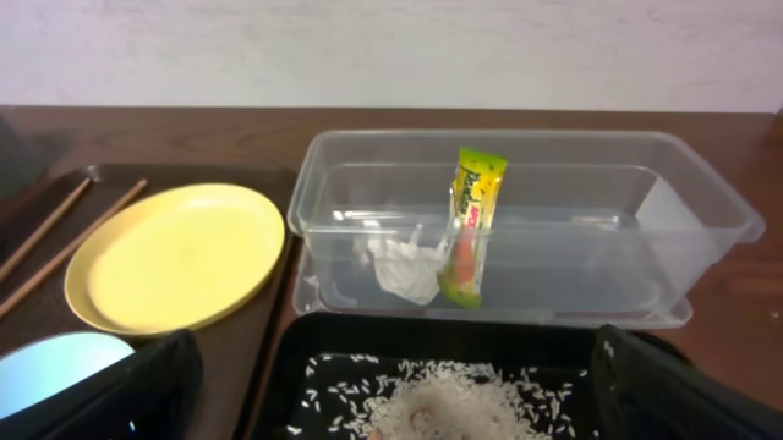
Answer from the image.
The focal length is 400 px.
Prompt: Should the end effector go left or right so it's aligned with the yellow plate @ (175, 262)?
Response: Left

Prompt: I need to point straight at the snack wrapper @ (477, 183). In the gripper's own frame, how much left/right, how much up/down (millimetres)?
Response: 75 millimetres right; 44 millimetres down

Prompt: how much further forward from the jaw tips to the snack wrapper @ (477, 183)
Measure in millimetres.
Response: Roughly 252 millimetres

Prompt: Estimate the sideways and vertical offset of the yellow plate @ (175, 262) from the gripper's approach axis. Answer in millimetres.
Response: 200 millimetres left; 119 millimetres down

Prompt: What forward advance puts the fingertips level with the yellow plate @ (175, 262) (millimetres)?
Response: Roughly 245 millimetres

